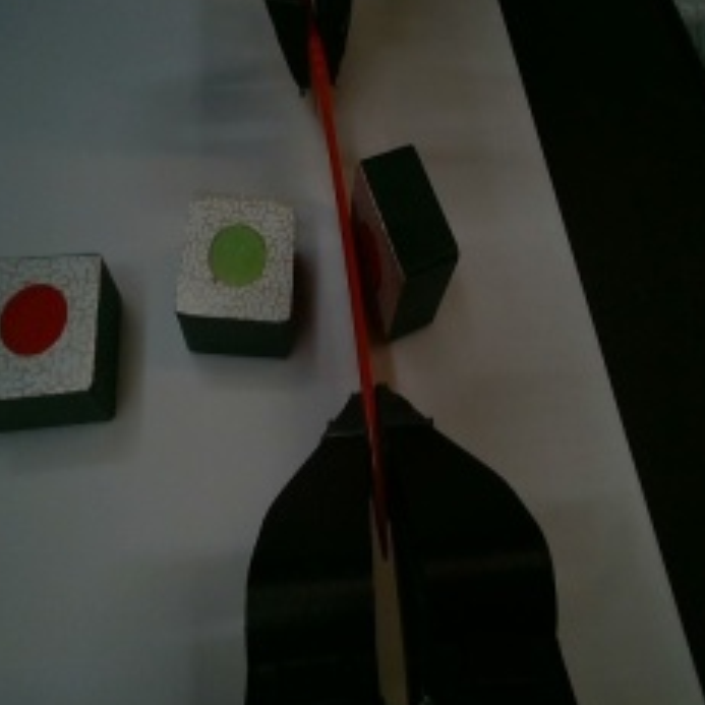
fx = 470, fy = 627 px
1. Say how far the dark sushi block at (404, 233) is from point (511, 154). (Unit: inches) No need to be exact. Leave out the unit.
3
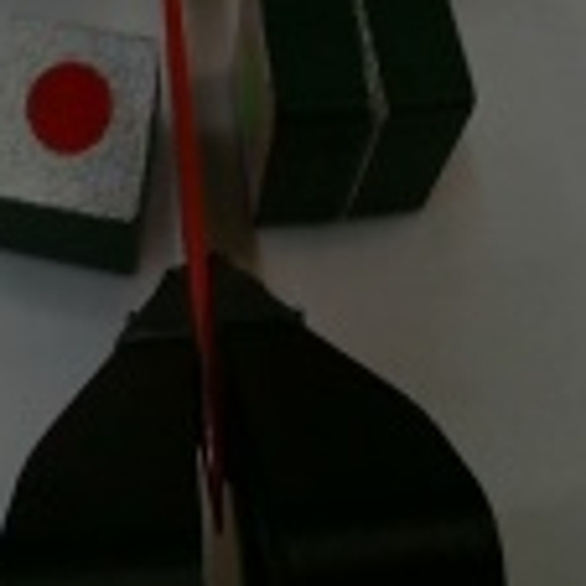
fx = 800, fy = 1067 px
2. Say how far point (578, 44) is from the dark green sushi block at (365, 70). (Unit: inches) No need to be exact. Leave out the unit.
4
